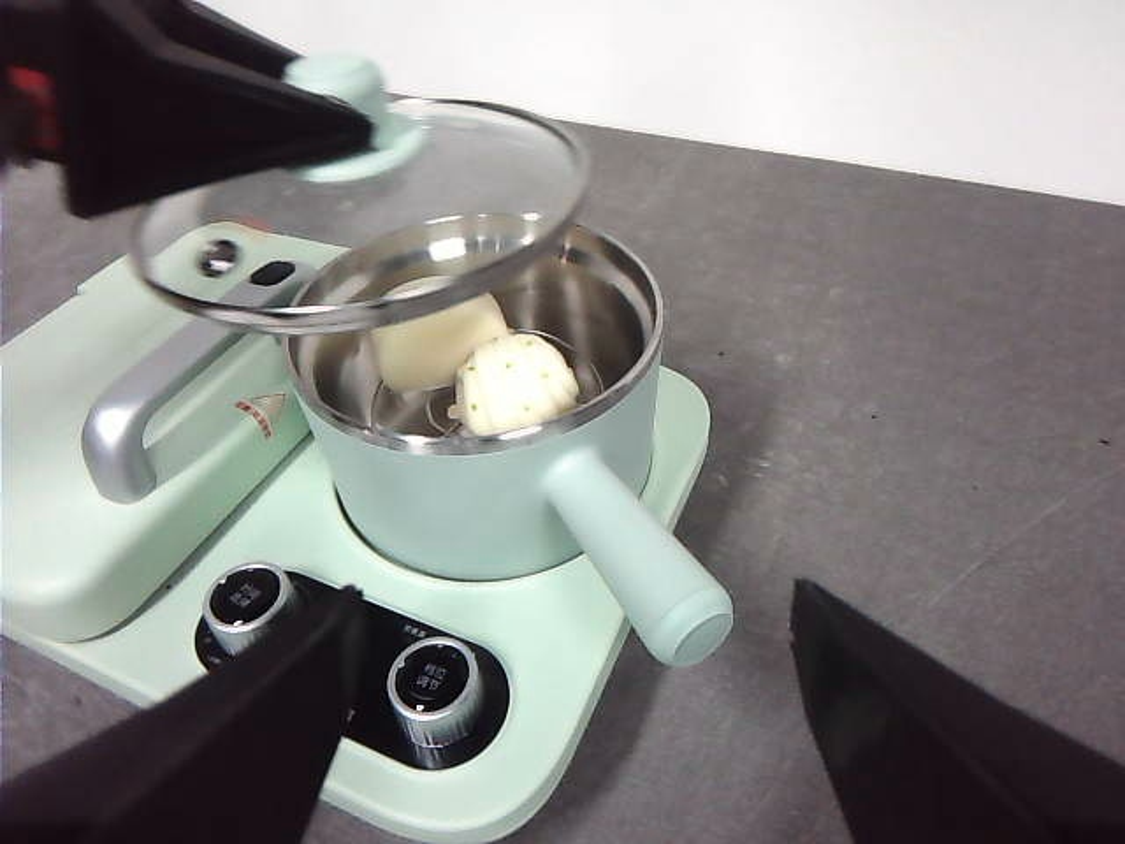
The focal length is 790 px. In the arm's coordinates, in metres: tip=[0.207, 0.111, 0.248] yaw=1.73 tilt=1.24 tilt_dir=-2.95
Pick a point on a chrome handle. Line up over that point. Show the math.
Chrome handle: at (115, 452)
Going straight down, the gripper lands: below the picture
Offset right in the picture ≈ -0.193 m
Offset up in the picture ≈ 0.158 m
Picture right, in the arm's axes = (cos(yaw), sin(yaw)) = (cos(1.73), sin(1.73)) = (-0.159, 0.987)
Picture up, in the arm's axes = (-sin(yaw), cos(yaw)) = (-0.987, -0.159)
Move = offset right × picture right + offset up × picture up = -0.193 × (-0.159, 0.987) + 0.158 × (-0.987, -0.159) = (-0.125, -0.216) m
Target = tip + move = (0.207, 0.111) + (-0.125, -0.216) = (0.082, -0.105) m
Distance to move = √((-0.125)² + (-0.216)²) = 0.250 m
Already lined up (within 0.02 m)? 0.250 ≥ 0.02, so no
